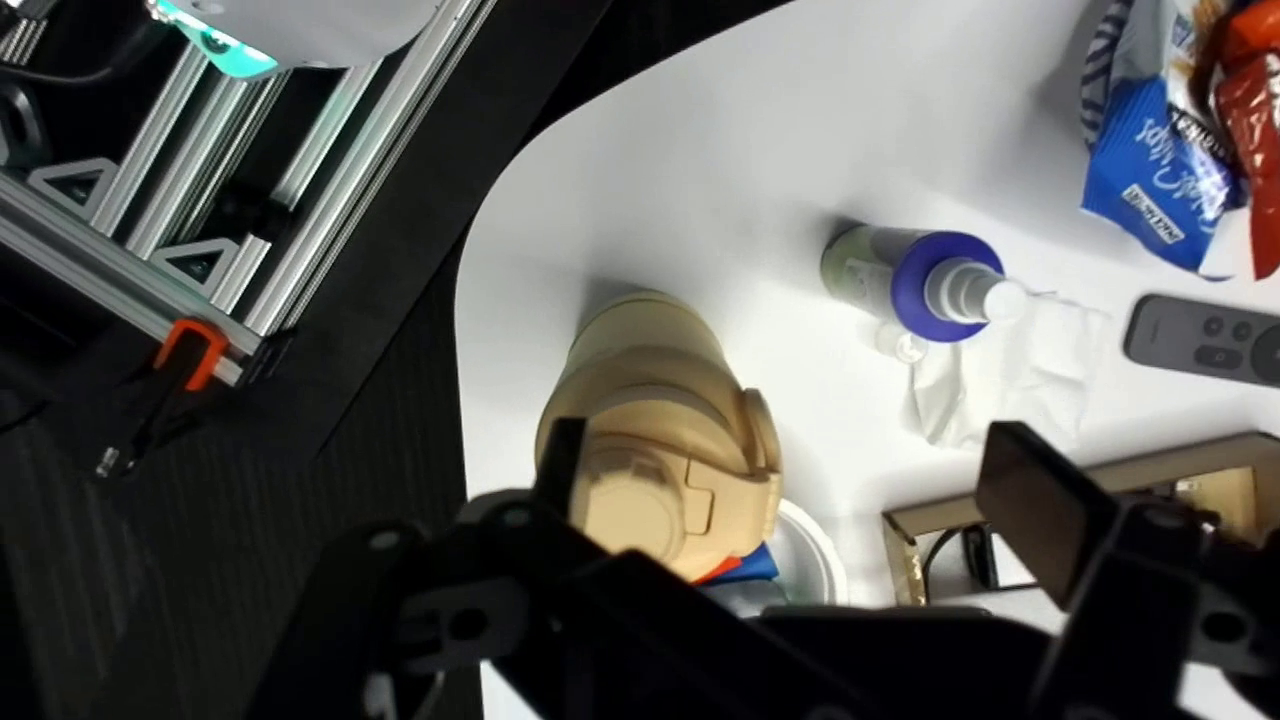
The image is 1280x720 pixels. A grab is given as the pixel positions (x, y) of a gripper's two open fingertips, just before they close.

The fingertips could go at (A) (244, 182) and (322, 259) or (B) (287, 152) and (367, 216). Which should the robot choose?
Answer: A

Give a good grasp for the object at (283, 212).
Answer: [[257, 198], [309, 244]]

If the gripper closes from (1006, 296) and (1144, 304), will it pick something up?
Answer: No

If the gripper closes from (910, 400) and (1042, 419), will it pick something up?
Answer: No

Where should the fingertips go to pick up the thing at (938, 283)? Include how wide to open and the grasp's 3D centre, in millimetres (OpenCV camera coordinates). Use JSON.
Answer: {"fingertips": [[969, 349], [988, 236]], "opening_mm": 48, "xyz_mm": [142, -29, 312]}

